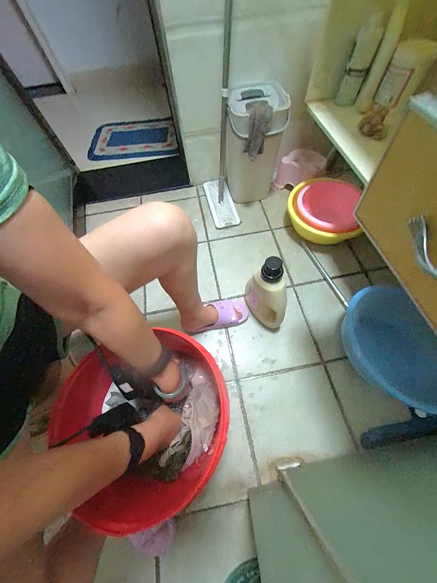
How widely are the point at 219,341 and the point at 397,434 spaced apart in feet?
1.94

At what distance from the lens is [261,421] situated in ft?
2.12

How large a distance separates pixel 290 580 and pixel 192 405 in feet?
0.93

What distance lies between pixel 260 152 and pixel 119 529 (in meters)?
1.03

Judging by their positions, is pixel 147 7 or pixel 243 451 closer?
pixel 243 451

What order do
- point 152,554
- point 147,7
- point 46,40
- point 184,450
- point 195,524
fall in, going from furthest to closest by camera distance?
point 46,40 → point 147,7 → point 195,524 → point 152,554 → point 184,450

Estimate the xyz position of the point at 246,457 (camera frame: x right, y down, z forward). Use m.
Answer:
(0.081, 0.485, 0.608)

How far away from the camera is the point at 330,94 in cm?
71.0

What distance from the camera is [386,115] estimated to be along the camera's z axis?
1.969 ft

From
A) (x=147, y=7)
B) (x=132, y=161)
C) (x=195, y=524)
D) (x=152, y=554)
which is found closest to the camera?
(x=152, y=554)

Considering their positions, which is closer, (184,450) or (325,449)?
(184,450)

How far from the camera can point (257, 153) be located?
787 mm

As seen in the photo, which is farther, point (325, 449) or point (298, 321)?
point (298, 321)

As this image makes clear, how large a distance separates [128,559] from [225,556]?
0.830ft

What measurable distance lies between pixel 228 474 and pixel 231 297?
0.55 m

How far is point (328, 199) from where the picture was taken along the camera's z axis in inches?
39.77

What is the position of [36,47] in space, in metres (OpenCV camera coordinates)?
(-1.335, -1.784, 1.518)

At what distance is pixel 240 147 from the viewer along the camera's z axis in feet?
2.66

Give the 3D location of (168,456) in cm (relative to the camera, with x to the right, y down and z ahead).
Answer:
(-10.6, 34.7, 43.7)

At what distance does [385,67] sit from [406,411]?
3.433 feet

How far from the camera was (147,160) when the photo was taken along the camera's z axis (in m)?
1.29

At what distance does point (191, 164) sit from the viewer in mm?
1038

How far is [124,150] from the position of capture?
1293 mm
